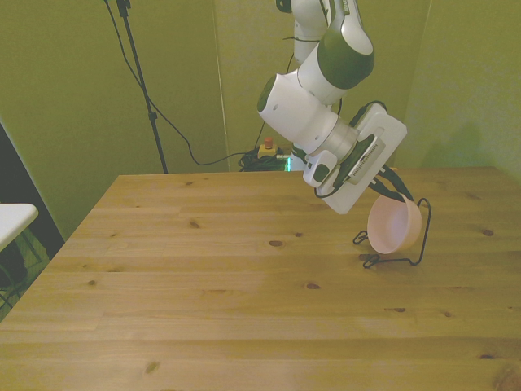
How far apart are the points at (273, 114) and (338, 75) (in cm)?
11.8
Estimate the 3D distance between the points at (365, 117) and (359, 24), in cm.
15.3
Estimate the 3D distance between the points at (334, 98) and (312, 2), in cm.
21.5
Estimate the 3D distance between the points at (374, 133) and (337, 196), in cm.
12.9
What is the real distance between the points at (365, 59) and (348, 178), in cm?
19.8
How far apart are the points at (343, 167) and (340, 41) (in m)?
0.205
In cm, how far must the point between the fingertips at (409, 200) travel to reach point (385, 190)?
6.1
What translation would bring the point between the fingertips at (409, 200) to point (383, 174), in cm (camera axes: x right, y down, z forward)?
-6.0, -4.8, -2.6
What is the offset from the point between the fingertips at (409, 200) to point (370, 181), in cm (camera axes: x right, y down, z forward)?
-8.5, -3.6, -2.9
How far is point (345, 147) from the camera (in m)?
0.546
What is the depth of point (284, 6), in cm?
82.7
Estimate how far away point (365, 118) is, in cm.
57.7
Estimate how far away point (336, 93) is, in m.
0.553
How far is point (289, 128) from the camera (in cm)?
54.1
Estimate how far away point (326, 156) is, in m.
0.551
